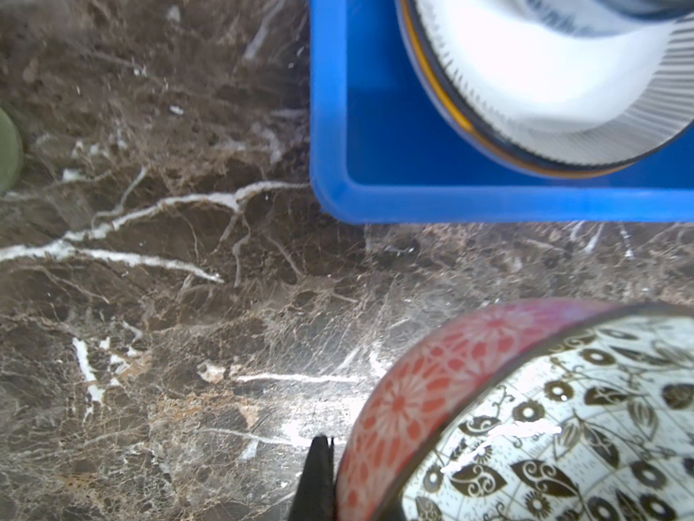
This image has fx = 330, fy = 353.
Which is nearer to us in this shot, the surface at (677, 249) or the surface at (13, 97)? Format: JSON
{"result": "surface at (13, 97)"}
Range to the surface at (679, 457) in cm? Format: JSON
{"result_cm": 9.7}
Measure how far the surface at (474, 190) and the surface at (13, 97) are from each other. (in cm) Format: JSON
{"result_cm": 24.8}
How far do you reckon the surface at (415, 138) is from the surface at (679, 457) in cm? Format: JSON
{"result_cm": 18.4}
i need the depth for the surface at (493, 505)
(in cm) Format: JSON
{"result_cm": 12.1}
